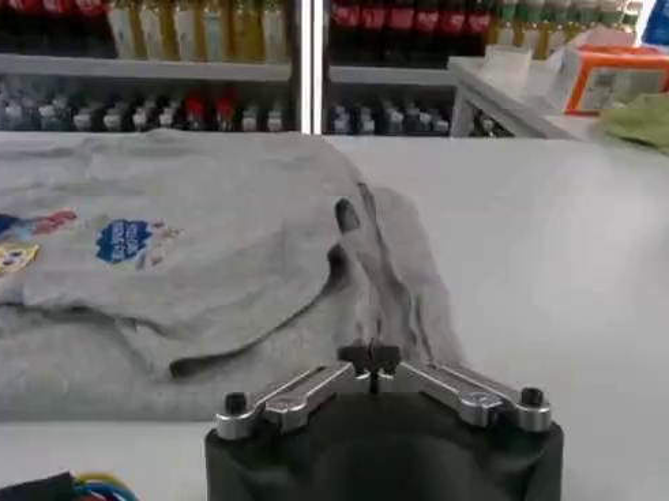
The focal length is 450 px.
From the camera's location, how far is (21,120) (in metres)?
1.19

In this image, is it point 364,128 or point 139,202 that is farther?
point 364,128

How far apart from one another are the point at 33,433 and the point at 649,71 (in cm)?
83.1

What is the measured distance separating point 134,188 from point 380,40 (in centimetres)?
99.1

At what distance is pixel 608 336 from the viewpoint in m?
0.27

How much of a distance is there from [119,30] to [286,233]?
1067 millimetres

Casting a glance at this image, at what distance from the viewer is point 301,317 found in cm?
25.9

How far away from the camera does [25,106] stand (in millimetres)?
1218

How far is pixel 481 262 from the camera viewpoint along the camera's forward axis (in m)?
0.33

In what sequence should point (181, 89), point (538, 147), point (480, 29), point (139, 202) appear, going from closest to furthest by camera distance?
point (139, 202)
point (538, 147)
point (480, 29)
point (181, 89)

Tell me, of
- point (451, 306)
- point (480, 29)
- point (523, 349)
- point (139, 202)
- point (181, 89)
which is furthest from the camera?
point (181, 89)

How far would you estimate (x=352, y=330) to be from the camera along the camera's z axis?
25.1cm

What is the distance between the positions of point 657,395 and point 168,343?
0.26 m

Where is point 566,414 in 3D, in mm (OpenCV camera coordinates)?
(115, 82, 216)

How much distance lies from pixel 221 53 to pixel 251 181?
89.0cm

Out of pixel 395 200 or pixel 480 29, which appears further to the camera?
pixel 480 29

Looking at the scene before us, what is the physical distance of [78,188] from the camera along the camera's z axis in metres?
0.39

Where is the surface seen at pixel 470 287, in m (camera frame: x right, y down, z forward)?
(0.092, 0.025, 0.300)

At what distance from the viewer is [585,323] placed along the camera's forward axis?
0.28 m

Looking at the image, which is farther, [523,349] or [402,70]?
[402,70]

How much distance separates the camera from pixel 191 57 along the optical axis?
1.16 metres

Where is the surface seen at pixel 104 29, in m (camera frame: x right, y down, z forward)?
(-0.562, -0.540, 1.136)

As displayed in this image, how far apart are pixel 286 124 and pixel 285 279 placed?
1081 mm
